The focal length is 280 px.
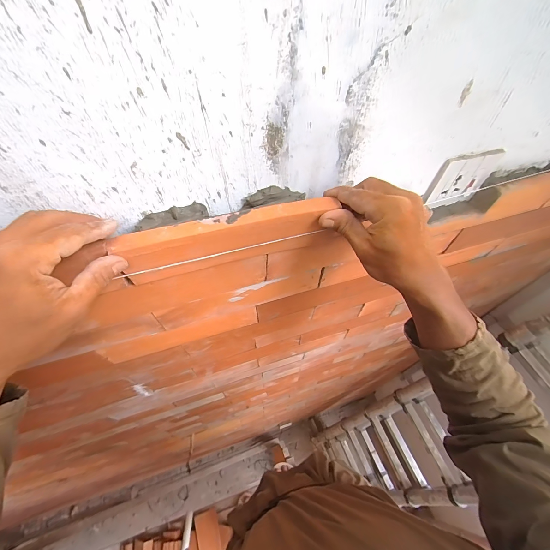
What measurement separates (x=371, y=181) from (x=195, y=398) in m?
0.683

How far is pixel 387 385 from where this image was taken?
2019 mm

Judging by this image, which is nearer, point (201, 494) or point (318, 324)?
point (318, 324)

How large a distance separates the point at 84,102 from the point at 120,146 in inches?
1.38

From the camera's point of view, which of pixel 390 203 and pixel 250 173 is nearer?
pixel 390 203

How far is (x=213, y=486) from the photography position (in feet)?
6.639

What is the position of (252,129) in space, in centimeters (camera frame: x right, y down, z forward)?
(-1.9, -12.6, 24.1)

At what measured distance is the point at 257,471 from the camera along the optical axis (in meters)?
2.070

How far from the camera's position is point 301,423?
84.91 inches

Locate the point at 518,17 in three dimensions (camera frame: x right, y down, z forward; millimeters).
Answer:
(198, -209, 226)

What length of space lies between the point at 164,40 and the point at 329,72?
0.404 feet

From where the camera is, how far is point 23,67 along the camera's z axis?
16.7cm

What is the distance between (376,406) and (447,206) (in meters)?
1.381

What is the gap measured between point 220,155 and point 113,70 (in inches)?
3.66

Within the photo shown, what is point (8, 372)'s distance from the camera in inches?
7.55

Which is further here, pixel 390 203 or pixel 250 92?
pixel 390 203

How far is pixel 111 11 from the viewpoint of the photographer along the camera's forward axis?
0.525ft

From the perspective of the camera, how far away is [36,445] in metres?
0.595

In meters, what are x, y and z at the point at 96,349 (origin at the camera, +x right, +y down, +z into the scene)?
(-0.244, 0.102, 0.380)

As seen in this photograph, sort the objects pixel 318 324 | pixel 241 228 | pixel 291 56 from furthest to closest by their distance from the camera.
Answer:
pixel 318 324
pixel 241 228
pixel 291 56

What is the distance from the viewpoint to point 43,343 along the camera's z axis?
0.660ft

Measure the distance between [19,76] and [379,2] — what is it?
9.46 inches

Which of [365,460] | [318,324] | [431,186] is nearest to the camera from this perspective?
[431,186]
